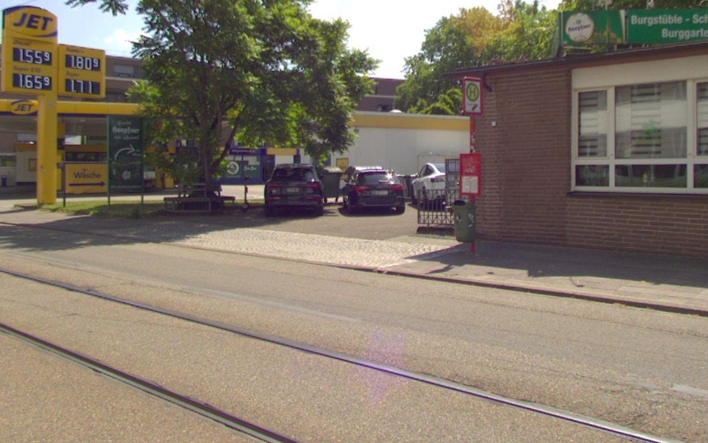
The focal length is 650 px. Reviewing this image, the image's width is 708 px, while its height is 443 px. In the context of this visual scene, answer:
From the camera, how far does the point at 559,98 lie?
11.9 meters

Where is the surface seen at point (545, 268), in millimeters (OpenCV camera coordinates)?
(2890, 678, 9896)

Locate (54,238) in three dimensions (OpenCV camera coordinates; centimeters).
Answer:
(-694, 37, 1518)

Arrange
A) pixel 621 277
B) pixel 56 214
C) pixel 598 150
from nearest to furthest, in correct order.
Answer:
pixel 621 277 < pixel 598 150 < pixel 56 214

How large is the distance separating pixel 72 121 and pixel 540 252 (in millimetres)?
39069

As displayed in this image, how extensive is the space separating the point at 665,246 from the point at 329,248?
6.07 metres

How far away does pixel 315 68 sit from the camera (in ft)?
69.0

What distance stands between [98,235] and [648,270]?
12.4m

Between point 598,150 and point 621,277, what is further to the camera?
point 598,150

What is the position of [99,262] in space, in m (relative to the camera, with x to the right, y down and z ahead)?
(-4.28, 0.66, 11.06)

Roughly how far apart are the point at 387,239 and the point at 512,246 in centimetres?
277

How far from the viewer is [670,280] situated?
868 centimetres

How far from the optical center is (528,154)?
12420 mm

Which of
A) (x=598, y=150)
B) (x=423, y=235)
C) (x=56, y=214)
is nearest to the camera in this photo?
(x=598, y=150)

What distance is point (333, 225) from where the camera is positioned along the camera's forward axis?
1711 centimetres

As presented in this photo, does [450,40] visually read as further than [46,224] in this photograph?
Yes

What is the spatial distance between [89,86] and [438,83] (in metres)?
44.7

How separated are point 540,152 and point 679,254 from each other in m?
2.96

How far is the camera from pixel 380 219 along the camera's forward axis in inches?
733

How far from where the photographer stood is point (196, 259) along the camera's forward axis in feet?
37.5

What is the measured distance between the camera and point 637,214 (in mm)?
11129

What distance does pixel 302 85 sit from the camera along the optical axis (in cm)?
2067

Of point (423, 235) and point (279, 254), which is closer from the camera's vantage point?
point (279, 254)
